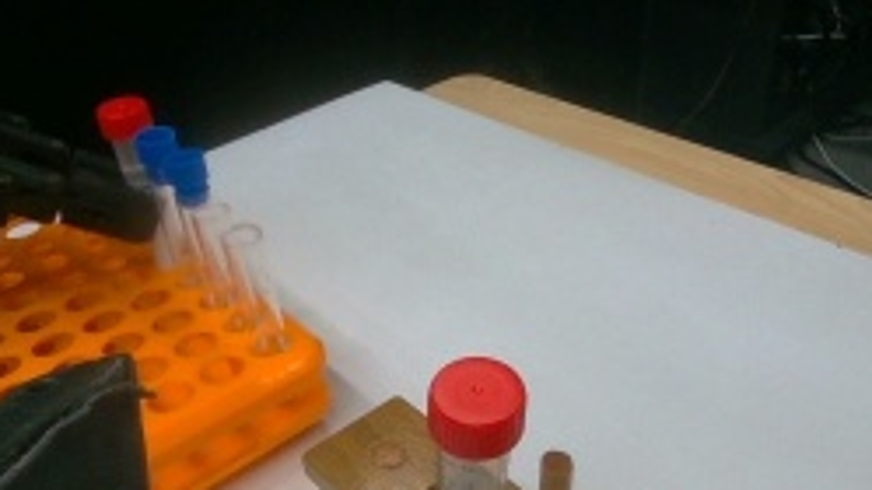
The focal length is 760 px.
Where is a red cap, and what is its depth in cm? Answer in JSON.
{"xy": [478, 393], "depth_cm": 15.8}
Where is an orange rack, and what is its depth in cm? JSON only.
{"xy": [64, 299], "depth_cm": 34.7}
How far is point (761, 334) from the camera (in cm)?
36.6
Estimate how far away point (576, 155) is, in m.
0.525
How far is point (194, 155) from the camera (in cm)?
29.7
